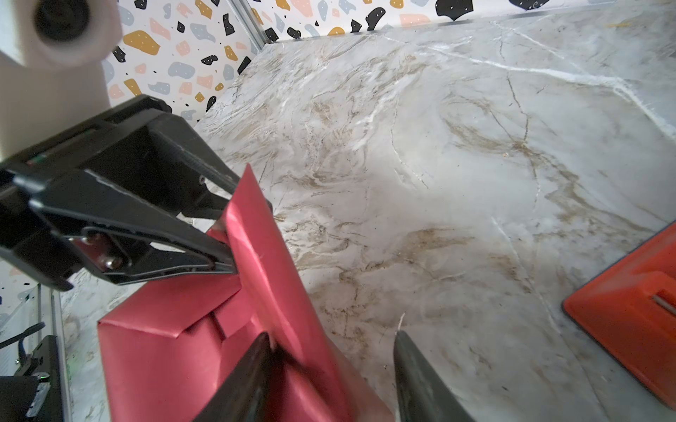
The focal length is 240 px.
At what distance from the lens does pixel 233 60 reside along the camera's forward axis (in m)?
0.67

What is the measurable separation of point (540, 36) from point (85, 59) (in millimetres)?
420

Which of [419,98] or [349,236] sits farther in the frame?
[419,98]

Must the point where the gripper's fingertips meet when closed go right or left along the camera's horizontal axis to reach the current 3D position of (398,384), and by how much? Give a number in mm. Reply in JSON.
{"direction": "right", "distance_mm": 26}

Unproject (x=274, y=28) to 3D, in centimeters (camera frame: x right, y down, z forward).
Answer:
(-15.8, -45.8, 64.3)

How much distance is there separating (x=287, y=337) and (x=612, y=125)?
1.005ft

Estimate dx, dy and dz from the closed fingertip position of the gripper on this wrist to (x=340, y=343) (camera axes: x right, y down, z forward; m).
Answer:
(0.008, 0.061, 0.114)

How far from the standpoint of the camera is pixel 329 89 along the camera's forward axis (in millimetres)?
415

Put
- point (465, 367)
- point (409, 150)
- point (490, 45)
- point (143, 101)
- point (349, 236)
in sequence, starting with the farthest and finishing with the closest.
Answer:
point (490, 45)
point (409, 150)
point (349, 236)
point (465, 367)
point (143, 101)

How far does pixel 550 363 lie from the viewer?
152 mm

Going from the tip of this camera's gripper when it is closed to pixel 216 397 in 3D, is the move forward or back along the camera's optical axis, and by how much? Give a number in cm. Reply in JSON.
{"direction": "back", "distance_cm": 3.0}

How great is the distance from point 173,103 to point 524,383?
2.554 ft

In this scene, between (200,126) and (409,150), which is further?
(200,126)

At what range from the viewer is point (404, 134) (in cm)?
29.5

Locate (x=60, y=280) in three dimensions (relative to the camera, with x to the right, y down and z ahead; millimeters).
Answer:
(-142, 35, 123)

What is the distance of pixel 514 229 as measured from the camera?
0.20 metres

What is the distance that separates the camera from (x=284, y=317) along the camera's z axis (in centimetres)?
7.3

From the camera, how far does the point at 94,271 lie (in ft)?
0.41

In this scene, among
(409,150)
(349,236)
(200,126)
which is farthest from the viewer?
(200,126)

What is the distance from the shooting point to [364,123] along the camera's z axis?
0.34 metres

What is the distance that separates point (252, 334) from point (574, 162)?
276 millimetres

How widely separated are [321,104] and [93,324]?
0.49 m

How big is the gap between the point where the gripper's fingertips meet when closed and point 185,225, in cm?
8.3

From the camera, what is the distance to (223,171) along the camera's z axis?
5.38 inches

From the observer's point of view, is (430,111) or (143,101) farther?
(430,111)

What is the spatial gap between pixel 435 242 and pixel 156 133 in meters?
0.22

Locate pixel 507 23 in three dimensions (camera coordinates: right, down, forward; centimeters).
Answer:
(23.4, -23.1, 31.6)
